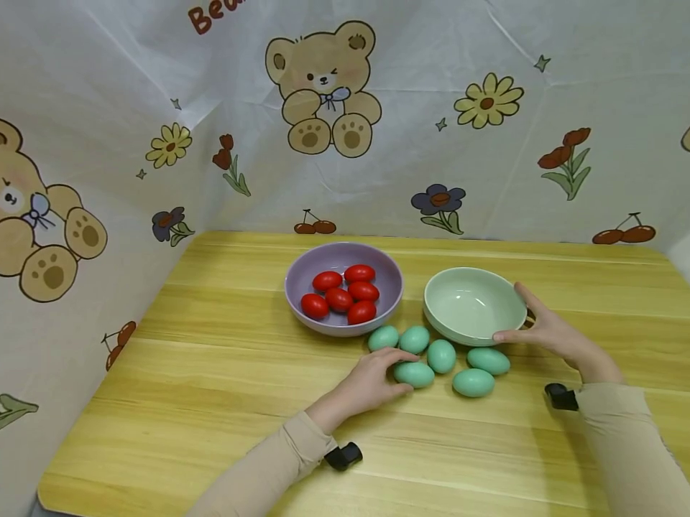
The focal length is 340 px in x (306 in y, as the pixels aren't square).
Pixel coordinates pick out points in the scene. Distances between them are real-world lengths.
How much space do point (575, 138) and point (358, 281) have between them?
433 millimetres

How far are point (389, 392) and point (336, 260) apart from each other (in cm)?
27.8

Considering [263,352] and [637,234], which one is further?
[637,234]

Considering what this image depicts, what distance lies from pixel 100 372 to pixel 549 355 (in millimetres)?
726

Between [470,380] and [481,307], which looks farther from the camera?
[481,307]

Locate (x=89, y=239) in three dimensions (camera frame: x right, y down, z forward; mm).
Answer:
(-361, -30, 453)

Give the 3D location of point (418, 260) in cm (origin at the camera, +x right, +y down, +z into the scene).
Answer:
(14.9, 0.5, 70.0)

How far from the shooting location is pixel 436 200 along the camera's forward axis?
2.190 ft

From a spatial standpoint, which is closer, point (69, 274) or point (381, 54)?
point (69, 274)

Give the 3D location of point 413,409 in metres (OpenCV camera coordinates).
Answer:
(0.099, 0.243, 0.498)

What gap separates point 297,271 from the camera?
0.609 meters

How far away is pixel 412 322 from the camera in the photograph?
605 mm

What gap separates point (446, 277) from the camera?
1.940ft

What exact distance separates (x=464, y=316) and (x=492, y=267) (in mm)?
164

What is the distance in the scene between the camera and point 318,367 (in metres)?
0.549

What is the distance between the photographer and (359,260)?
64.9 cm

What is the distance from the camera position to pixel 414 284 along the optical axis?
2.152ft

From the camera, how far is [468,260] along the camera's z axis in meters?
0.695

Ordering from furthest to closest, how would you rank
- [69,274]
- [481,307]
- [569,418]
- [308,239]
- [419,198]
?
[308,239] > [419,198] > [481,307] > [569,418] > [69,274]

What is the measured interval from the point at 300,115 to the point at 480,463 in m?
0.622

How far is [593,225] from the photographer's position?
693 millimetres

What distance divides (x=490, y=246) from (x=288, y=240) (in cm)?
43.9

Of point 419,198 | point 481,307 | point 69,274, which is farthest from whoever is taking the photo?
point 419,198
